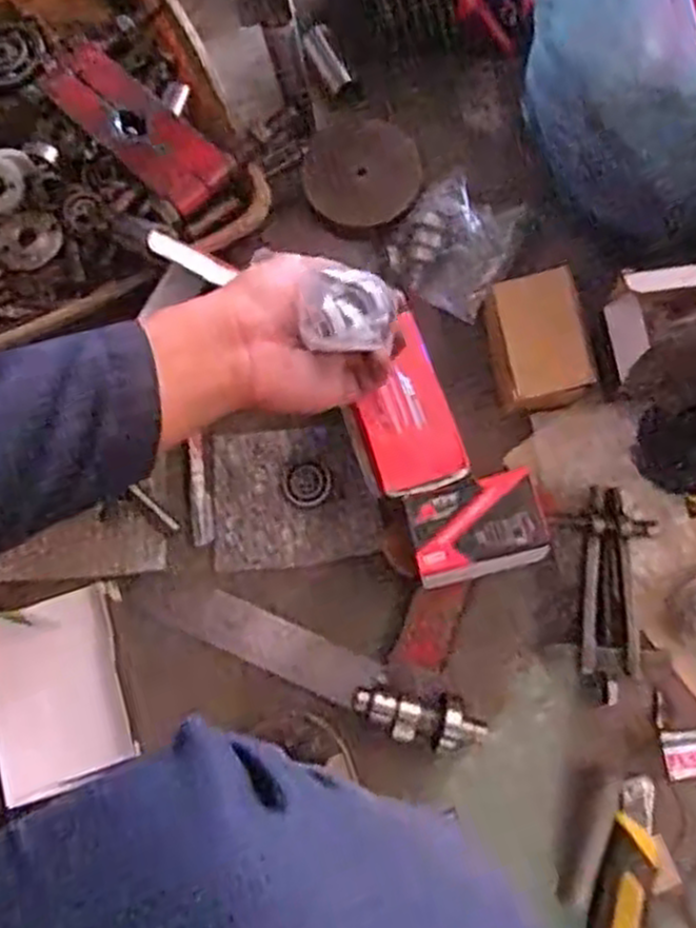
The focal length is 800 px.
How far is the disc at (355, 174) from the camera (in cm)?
67.2
